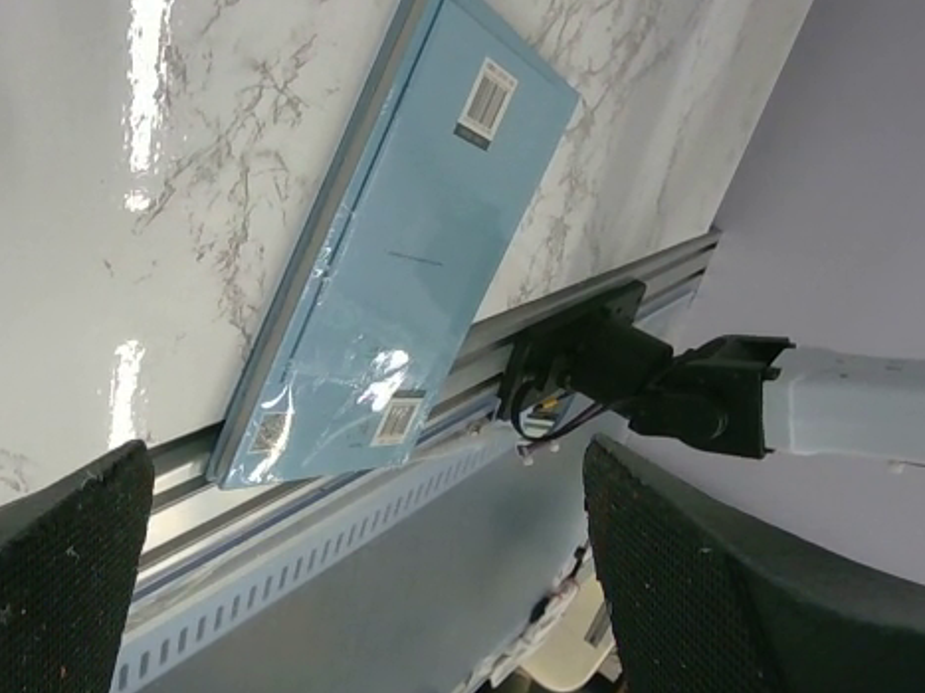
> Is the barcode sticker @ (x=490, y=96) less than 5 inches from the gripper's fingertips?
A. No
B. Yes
A
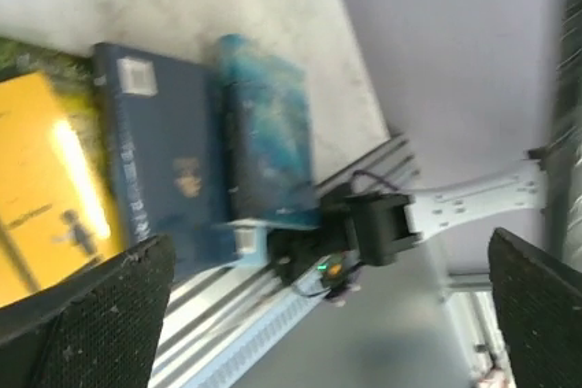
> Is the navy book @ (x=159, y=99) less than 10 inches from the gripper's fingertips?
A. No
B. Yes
A
